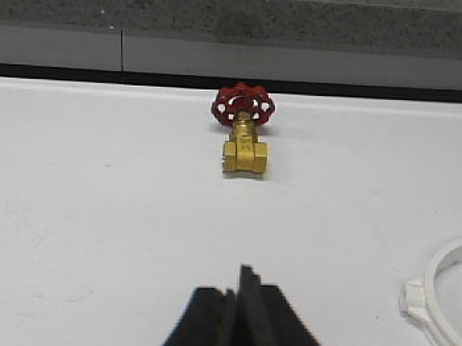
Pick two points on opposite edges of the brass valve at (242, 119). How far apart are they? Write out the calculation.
Real span ≈ 7.2 cm
Opposite edges: (240, 169), (244, 84)
Apparent span = √((244 - 240)² + (169 - 84)²) = 85 px
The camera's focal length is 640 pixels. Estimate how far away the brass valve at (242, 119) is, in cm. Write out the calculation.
Distance from the camera = focal length · real span / apparent span = 640 · 7.2 / 85 = 54.2 cm
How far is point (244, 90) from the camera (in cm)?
52.1
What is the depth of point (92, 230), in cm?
45.2
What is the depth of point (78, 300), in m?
0.41
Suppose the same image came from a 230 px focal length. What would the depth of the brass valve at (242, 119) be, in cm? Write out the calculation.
Distance from the camera = focal length · real span / apparent span = 230 · 7.2 / 85 = 19.5 cm
